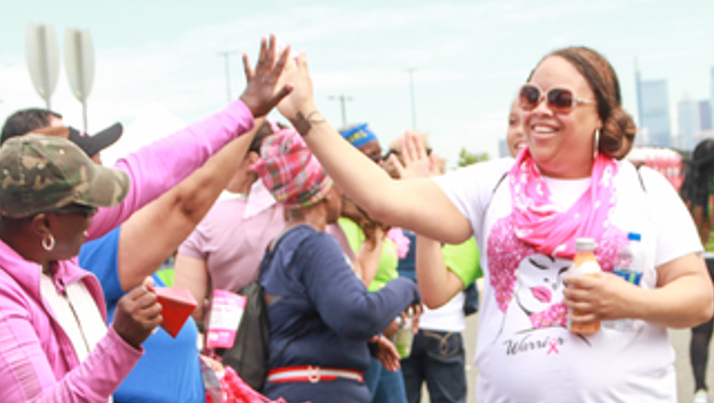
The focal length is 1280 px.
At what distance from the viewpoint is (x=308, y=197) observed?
4261 mm

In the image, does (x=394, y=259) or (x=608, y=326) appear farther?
(x=394, y=259)

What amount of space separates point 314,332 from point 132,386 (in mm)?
963

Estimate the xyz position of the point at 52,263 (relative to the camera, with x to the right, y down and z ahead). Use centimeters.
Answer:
(-69, 14, 290)

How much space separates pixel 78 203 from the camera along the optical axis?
2.71 meters

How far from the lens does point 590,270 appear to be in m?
3.18

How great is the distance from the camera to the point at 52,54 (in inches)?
384

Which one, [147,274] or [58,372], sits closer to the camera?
[58,372]

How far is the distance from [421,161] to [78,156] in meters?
1.31

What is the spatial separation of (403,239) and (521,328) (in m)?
3.28

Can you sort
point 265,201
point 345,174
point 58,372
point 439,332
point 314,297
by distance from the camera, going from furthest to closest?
1. point 439,332
2. point 265,201
3. point 314,297
4. point 345,174
5. point 58,372

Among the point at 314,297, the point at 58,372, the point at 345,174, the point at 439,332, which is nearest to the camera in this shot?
the point at 58,372

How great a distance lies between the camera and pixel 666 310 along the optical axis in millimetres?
3268

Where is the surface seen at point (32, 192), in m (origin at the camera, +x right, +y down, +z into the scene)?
(-0.67, -0.02, 2.67)

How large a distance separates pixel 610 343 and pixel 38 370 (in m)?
1.45

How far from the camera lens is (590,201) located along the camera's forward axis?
3.40 m

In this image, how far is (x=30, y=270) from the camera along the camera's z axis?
278cm

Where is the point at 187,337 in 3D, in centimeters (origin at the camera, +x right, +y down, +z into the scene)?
(-48, 39, 365)

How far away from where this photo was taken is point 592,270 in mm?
3182

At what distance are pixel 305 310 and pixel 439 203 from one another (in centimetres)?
104

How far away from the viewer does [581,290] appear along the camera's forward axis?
3.19 meters

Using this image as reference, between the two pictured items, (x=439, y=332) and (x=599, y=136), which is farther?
(x=439, y=332)

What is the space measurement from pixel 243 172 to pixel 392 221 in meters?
1.50
